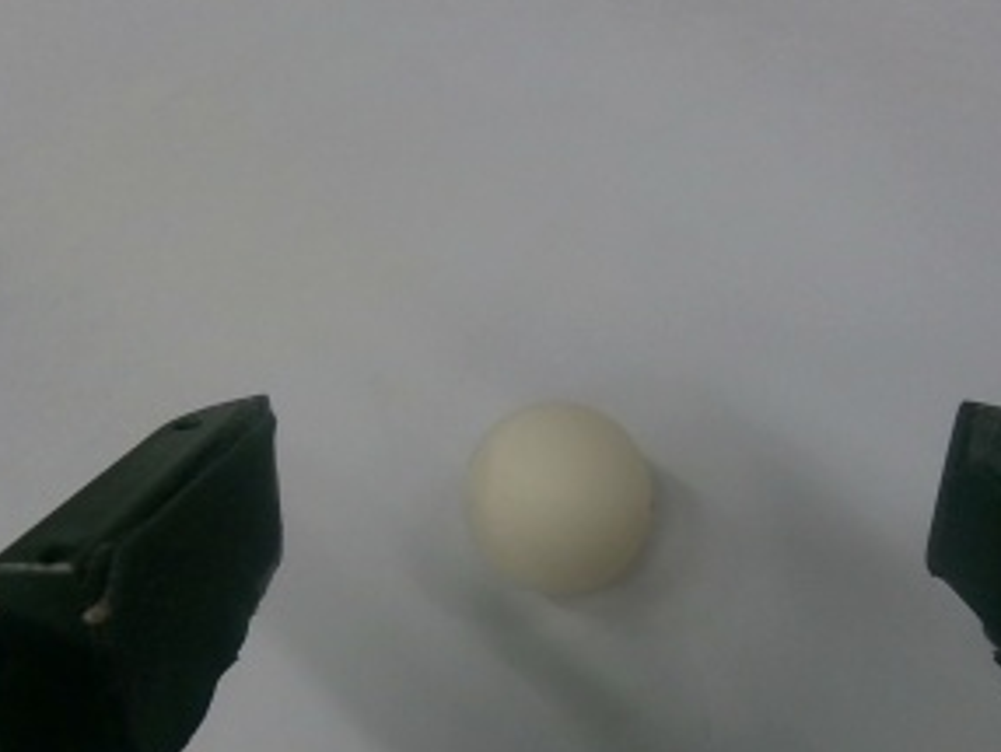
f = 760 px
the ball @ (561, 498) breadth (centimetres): 3.8
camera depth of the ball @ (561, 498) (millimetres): 150
